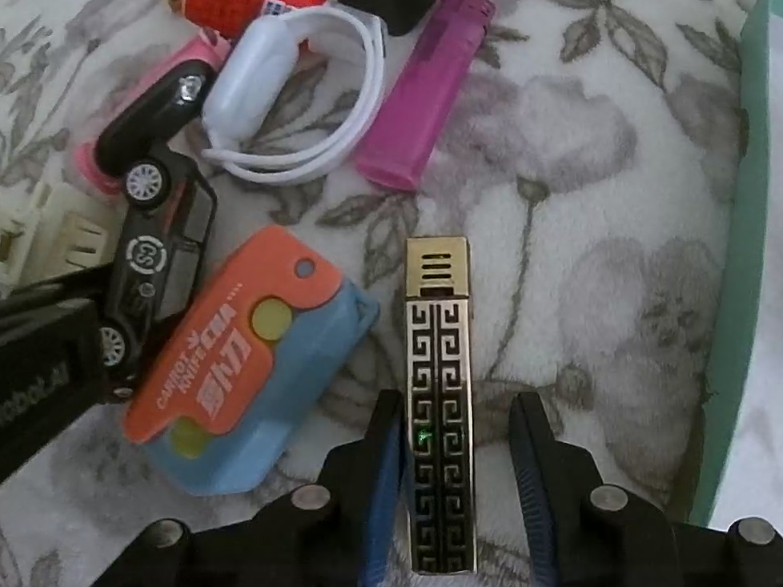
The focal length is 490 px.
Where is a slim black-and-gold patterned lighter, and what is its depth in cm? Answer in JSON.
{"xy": [437, 263], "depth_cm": 11.6}
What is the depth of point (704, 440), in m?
0.10
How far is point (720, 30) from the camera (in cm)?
16.4
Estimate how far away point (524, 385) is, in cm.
12.6
